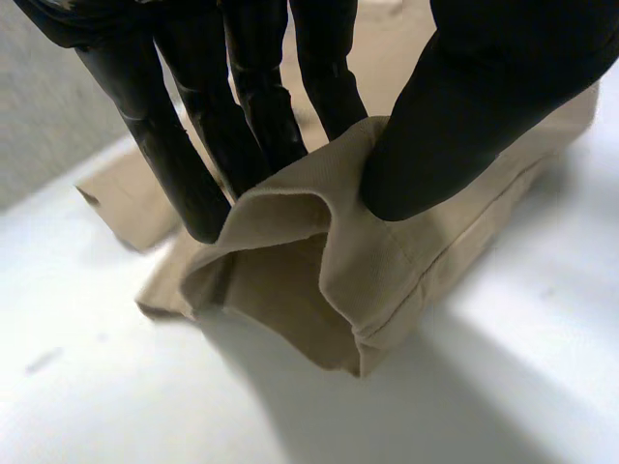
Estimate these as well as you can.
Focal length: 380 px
Prompt: What's the straight distance from the spot at pixel (31, 222) over to the table at (117, 407) (m)?
Response: 0.426 m

Prompt: What's the straight distance from the spot at pixel (169, 366) over to the spot at pixel (48, 231) (m)?
Response: 0.353 m

Prompt: What's the straight distance from the spot at pixel (106, 315) over to the spot at pixel (19, 369) (m)?
Response: 0.067 m

